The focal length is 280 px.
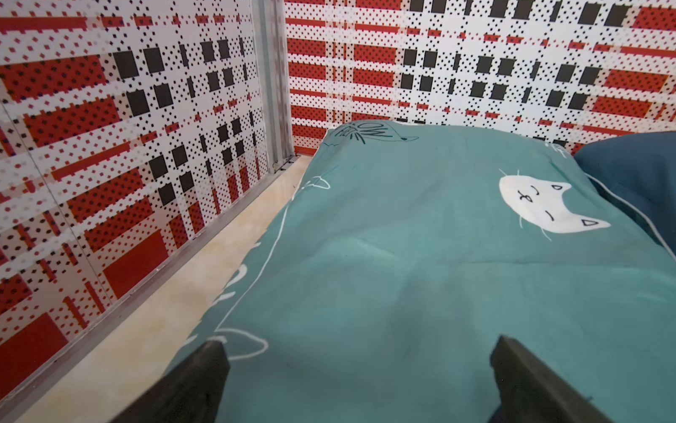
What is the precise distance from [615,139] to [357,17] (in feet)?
1.316

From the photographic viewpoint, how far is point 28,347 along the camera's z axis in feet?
0.855

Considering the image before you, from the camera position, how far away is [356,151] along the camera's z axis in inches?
14.42

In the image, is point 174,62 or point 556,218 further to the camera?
point 174,62

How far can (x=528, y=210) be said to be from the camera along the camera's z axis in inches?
10.42

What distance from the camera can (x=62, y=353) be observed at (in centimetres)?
28.5

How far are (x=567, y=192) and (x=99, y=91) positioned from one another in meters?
0.479

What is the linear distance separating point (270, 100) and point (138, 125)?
234 mm

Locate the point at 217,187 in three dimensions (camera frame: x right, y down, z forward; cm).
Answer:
(-17.8, -3.5, 43.4)

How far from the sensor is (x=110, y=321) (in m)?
0.294

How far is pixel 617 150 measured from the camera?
33.7cm

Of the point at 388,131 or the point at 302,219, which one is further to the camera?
the point at 388,131

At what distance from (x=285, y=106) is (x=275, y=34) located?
0.114m

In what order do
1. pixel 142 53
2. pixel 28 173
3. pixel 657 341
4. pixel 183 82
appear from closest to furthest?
pixel 657 341 → pixel 28 173 → pixel 142 53 → pixel 183 82

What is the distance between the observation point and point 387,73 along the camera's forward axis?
1.503ft

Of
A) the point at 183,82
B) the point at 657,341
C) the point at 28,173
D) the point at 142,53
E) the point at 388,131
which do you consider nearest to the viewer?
the point at 657,341

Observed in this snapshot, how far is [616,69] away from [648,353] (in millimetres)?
405

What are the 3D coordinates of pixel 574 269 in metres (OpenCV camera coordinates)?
(0.167, 0.038, 0.191)

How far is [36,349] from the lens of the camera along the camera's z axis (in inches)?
10.49

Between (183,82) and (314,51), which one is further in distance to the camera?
(314,51)

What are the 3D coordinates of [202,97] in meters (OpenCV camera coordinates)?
(-0.175, -0.139, 0.370)

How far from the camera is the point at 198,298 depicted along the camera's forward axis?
0.277 meters

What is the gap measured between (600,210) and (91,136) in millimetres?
494
